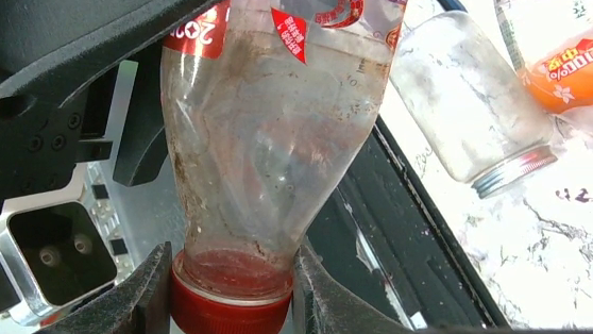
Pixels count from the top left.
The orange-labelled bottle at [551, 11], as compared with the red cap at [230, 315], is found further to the right in the image.
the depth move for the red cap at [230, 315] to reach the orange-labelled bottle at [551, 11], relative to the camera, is farther
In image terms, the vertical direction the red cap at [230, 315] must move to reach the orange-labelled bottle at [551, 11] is up.
